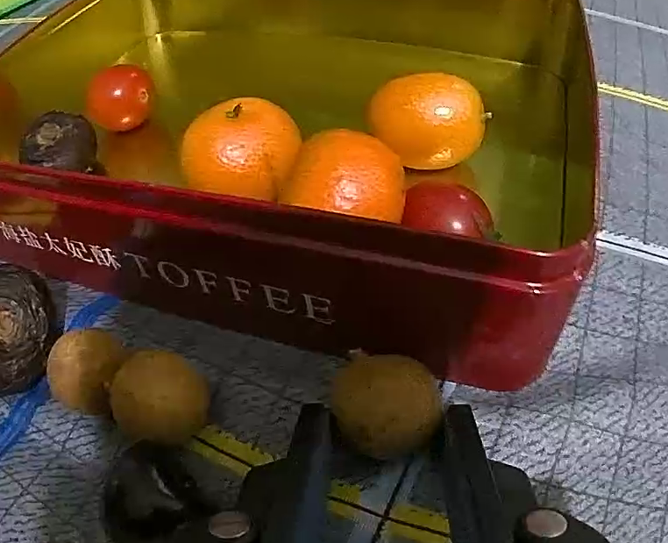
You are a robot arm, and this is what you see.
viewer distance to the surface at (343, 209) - 13 cm
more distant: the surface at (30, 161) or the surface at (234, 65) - the surface at (234, 65)
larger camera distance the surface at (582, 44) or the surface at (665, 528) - the surface at (582, 44)
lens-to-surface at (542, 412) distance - 13 cm
